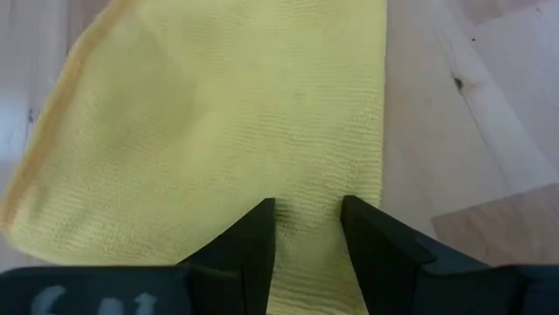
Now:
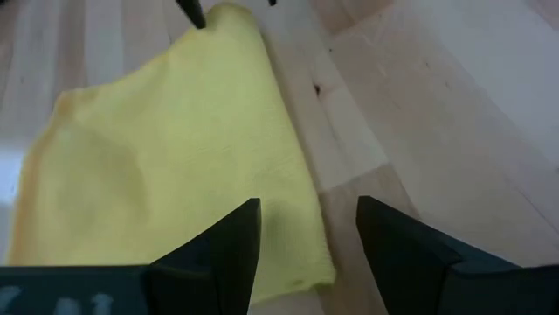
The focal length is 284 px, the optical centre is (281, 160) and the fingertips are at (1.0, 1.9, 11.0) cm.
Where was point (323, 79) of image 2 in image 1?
[467, 71]
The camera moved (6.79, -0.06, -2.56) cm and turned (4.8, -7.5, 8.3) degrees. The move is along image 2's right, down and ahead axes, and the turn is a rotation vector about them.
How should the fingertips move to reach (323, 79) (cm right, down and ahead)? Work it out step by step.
Match in image 1: (467, 71)
Lens distortion: small
Corrected for the turn = (467, 71) rotated by (-4.8, 7.5, -8.3) degrees = (504, 59)
Parallax in x = 504 − 323 = 181 px
Pixels from centre = 504 − 281 = 223 px
Depth = (focal length × move right − pixels from centre × move ahead) ÷ parallax = (284 × 6.79 − 223 × (-2.56)) ÷ 181 = (1928.36 − (-570.88)) ÷ 181 = 2499.24 ÷ 181 = 13.8 cm
Right of the camera = (x − centre x) × depth ÷ focal length = (323 − 281) × 13.8 ÷ 284 = 2.0 cm
Down from the camera = (y − centre y) × depth ÷ focal length = (79 − 160) × 13.8 ÷ 284 = -3.9 cm
From the fingertips = (right, down, depth) − fingertips = (2.0, -3.9, 13.8) − (1.0, 1.9, 11.0) = (1.0, -5.8, 2.8) cm
Between the fingers? no
